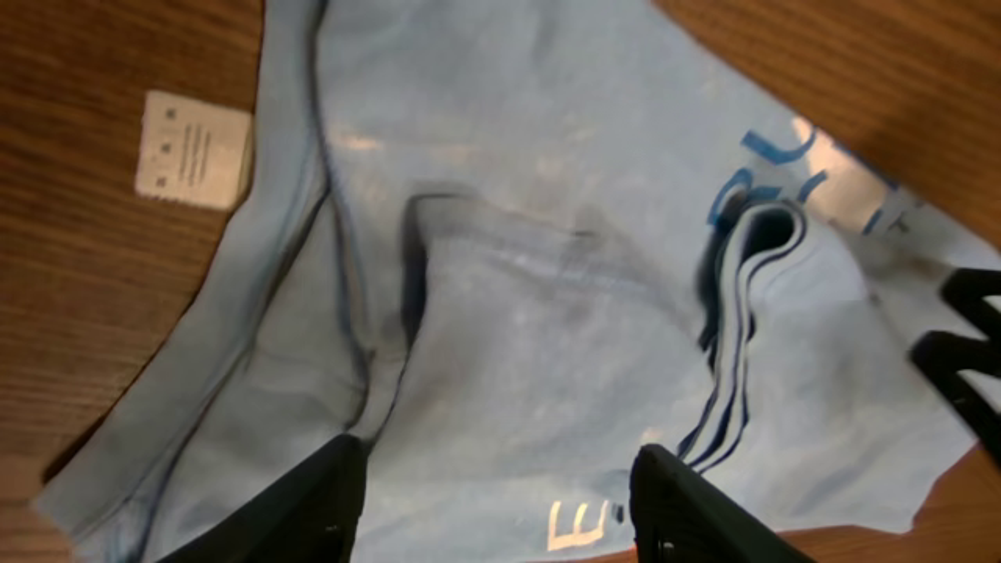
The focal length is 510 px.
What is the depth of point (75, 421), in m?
0.14
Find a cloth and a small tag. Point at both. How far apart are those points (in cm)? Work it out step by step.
Cloth: pixel (498, 297), depth: about 15.2 cm
Small tag: pixel (196, 154), depth: about 13.3 cm
Gap across the image: about 8.9 cm
Depth gap = 15.2 - 13.3 = 1.9 cm
Total distance = sqrt(gap across the image^2 + depth gap^2) = sqrt(8.9^2 + 1.9^2) = 9.1 cm
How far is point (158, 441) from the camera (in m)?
0.15
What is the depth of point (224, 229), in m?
0.14
